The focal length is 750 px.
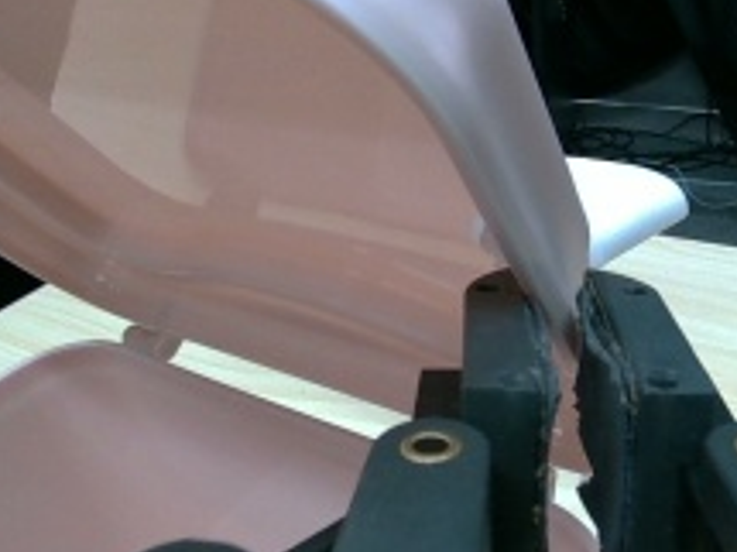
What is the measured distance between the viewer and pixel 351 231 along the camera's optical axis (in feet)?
0.649

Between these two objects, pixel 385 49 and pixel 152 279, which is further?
pixel 152 279

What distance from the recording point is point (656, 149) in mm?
2106

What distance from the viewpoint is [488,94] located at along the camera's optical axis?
8.4cm

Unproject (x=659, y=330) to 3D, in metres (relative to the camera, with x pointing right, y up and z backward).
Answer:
(0.036, -0.007, -0.087)

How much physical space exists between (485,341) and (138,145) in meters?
0.156

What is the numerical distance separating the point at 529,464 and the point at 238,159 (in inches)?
5.66

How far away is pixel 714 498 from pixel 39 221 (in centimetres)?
23.0

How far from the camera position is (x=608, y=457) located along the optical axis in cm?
8.0

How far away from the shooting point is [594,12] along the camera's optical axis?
2066 mm

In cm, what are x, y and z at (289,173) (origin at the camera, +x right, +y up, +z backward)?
(-1.9, 2.6, -19.4)

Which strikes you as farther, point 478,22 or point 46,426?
point 46,426

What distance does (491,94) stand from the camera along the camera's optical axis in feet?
0.278

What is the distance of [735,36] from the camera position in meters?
1.811

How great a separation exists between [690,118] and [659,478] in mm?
2300

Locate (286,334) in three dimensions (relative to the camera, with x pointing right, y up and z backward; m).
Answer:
(-0.024, -0.018, -0.237)

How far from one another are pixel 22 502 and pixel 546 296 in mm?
246

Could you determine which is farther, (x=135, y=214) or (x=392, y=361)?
(x=135, y=214)

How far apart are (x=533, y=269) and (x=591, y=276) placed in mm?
23

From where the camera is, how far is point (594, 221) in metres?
0.161

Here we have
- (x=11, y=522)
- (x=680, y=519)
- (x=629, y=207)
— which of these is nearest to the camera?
(x=680, y=519)

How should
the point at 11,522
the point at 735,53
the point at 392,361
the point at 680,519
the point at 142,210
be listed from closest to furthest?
the point at 680,519 < the point at 392,361 < the point at 142,210 < the point at 11,522 < the point at 735,53

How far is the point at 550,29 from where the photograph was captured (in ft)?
5.151
